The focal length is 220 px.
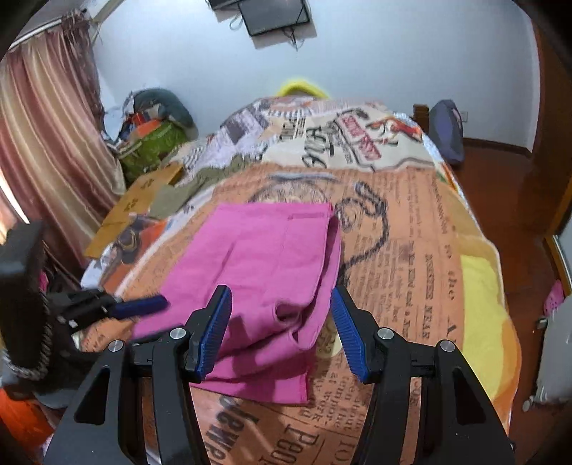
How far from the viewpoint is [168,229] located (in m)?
0.36

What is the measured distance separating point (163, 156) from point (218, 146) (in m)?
0.71

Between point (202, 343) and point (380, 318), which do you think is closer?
point (202, 343)

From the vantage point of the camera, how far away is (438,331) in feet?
0.54

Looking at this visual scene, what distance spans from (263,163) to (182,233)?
8.89 inches

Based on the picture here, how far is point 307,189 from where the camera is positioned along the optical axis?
36.4 centimetres

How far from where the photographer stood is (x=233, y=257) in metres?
0.21

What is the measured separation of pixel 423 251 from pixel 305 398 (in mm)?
221

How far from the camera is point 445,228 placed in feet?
0.82

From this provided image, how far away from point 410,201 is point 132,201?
0.97 metres

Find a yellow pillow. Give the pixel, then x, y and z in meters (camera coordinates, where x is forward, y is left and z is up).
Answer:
(300, 89), at (1.259, -0.146, 1.002)

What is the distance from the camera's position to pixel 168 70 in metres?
1.24

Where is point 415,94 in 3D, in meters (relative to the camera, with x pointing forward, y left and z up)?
(1.067, -0.939, 0.986)

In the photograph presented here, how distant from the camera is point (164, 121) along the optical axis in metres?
1.45

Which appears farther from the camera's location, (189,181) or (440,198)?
(189,181)

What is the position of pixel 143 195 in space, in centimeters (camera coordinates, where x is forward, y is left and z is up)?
(77.5, 55.6, 17.1)

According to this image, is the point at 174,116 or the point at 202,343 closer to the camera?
the point at 202,343

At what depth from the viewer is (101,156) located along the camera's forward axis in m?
1.30
